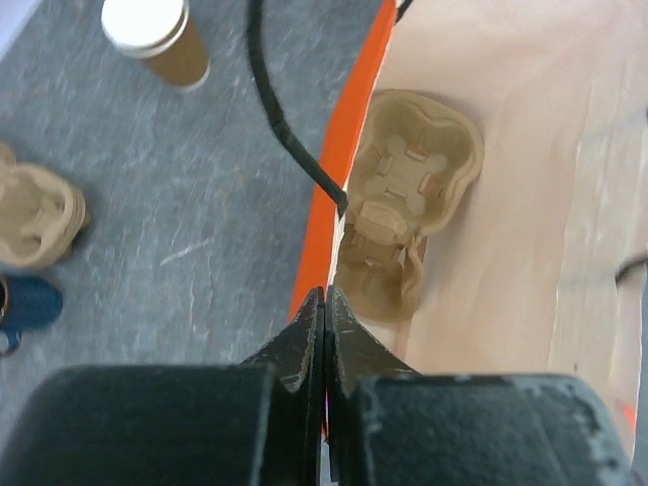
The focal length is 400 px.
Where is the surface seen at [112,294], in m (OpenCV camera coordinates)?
(-0.254, 0.058, 0.461)

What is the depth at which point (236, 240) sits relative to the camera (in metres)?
0.457

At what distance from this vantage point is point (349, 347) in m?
0.091

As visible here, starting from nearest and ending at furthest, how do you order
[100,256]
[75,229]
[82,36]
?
[75,229], [100,256], [82,36]

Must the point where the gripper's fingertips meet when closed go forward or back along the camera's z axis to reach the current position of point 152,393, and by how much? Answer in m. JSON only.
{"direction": "back", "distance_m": 0.116}

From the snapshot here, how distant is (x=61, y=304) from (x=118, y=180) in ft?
0.530

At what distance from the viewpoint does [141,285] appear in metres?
0.459

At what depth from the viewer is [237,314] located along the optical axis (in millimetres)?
440

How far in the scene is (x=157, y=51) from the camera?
0.410 m

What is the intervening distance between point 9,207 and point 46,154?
9.7cm

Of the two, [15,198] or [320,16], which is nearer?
[15,198]

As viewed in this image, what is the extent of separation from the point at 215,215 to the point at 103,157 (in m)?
0.172

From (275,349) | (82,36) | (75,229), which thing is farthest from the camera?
(82,36)

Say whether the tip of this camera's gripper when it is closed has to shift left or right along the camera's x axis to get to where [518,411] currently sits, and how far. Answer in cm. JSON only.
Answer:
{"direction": "right", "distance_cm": 1.7}

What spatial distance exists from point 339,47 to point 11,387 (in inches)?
22.06

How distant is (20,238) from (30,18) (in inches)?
13.15

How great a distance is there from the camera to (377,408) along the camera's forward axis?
3.2cm

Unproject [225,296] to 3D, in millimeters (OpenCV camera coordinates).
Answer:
(-117, 58, 446)

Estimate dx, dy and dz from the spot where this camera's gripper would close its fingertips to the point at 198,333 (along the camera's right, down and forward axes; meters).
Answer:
(-0.144, 0.081, 0.292)

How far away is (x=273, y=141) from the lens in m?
0.475

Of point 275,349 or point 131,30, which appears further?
point 131,30

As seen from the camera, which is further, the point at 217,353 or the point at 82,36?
the point at 82,36

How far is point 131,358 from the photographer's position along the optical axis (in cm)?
44.4

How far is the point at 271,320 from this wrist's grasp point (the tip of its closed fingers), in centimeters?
29.9

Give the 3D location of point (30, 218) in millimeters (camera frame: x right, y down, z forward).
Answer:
(-355, -31, 466)

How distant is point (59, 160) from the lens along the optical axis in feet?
1.655
